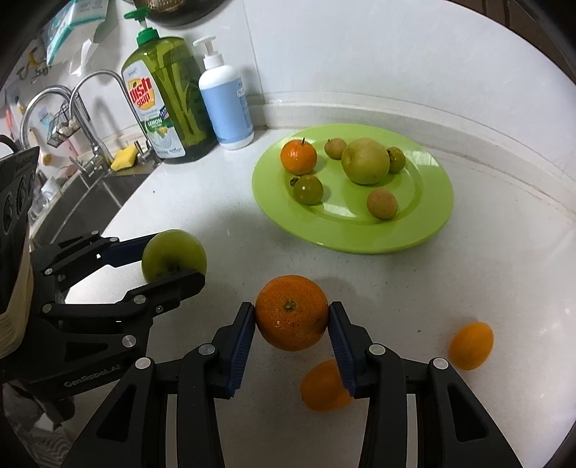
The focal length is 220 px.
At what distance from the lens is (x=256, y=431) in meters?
0.110

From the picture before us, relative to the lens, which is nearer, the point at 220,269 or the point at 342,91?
the point at 220,269

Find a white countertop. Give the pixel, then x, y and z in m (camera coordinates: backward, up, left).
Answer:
(187,201), at (-0.256, 0.058, 0.131)

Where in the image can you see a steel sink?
(86, 194)

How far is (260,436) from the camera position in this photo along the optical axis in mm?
108

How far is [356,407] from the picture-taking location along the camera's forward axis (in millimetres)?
113

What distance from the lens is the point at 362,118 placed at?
278 millimetres

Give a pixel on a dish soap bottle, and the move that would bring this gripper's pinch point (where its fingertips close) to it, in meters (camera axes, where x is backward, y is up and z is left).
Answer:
(164, 97), offset (-0.087, 0.243, 0.175)

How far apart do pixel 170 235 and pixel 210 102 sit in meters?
0.224

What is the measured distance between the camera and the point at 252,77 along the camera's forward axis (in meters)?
0.281

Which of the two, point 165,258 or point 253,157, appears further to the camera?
point 253,157

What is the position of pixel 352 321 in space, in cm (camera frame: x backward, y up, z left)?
(-14.9, -5.3, -4.4)

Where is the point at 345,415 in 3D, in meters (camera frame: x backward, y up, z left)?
(-0.111, -0.109, -0.035)

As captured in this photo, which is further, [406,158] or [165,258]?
[406,158]

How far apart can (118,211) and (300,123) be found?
343 millimetres

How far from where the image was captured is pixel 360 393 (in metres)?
0.063

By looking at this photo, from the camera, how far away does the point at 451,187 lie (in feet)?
0.606

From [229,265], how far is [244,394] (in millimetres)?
110

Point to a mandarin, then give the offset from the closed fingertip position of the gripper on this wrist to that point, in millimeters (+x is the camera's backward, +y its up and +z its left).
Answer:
(291, 312), offset (26, 5, 1)

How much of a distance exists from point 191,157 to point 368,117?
0.919 feet

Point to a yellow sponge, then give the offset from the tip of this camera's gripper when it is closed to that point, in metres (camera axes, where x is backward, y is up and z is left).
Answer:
(124, 158), offset (-0.274, 0.257, 0.414)

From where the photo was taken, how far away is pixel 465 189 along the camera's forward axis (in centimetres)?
20.9
